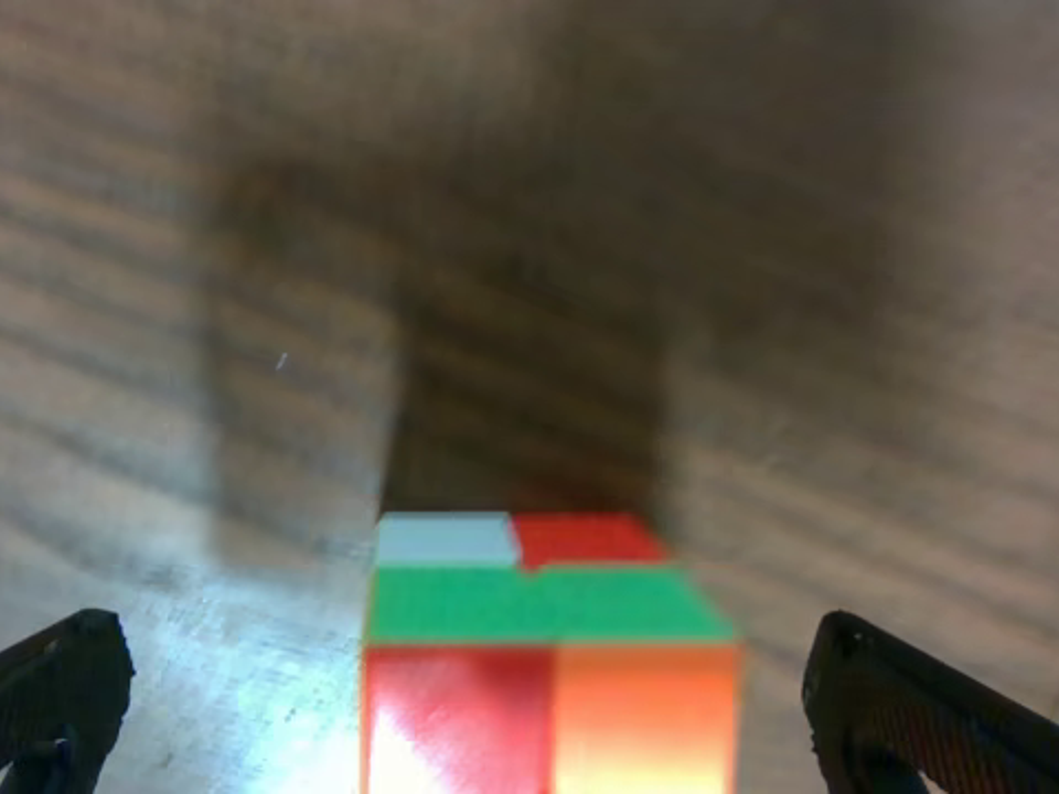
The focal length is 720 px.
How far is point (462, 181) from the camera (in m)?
0.13
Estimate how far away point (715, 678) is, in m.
0.09
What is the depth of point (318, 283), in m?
0.13
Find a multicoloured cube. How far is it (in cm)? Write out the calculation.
Pixel: (550, 653)
Edges: (365, 653), (737, 653)
Size in pixels = 737 - 365 = 372 px
Actual size ≈ 4.7 cm
Distance = focal length × actual size / size in pixels = 720 × 4.7 / 372 = 9.1 cm
